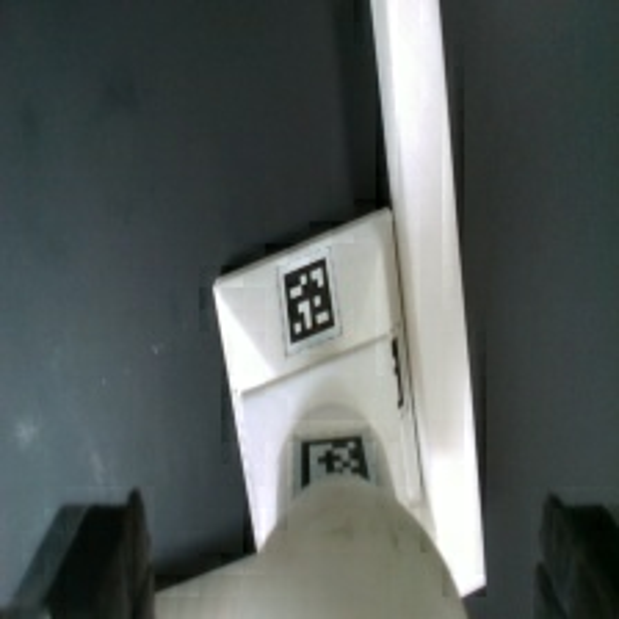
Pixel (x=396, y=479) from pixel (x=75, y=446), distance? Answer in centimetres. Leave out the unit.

16.2

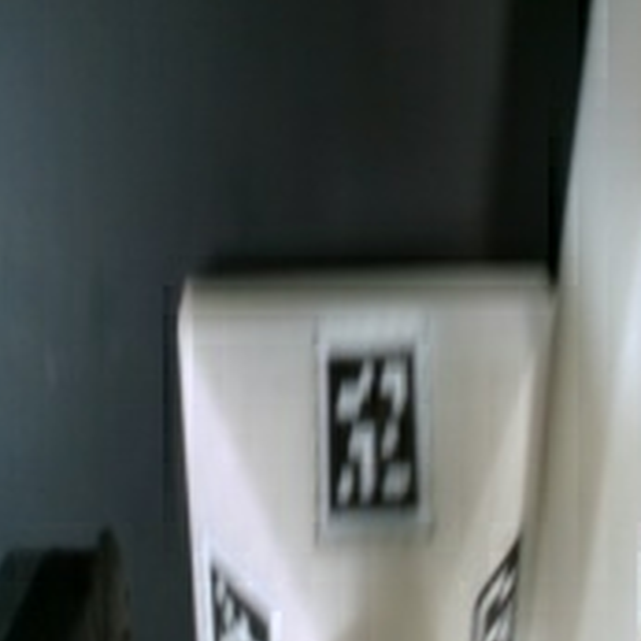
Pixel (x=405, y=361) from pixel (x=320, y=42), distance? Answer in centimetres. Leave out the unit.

4.4

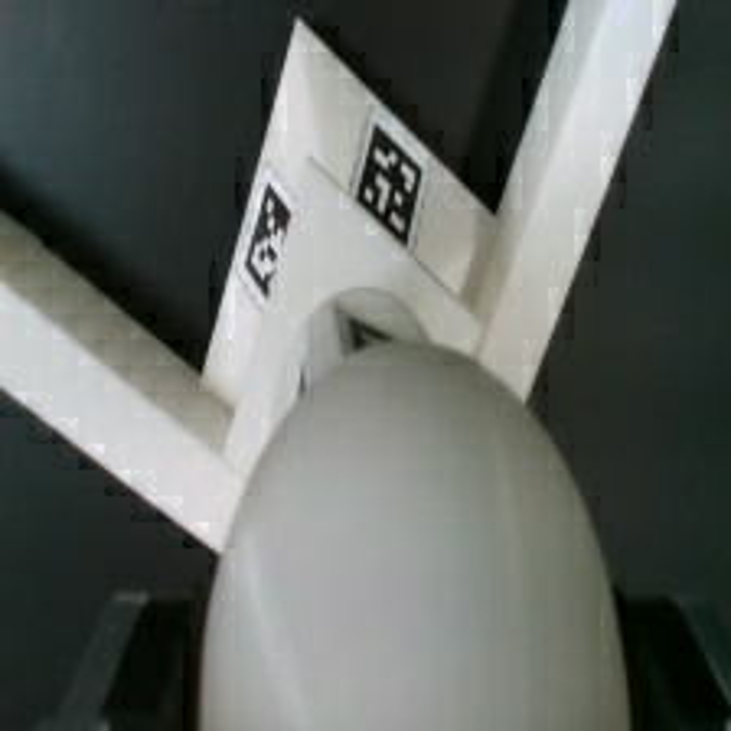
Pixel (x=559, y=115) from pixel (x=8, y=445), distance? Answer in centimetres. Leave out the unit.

22.1

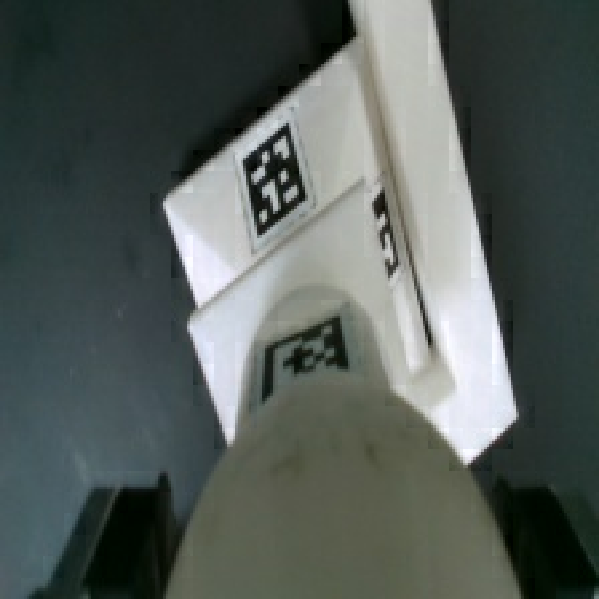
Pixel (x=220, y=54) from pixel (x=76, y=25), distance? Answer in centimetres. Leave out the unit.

5.6

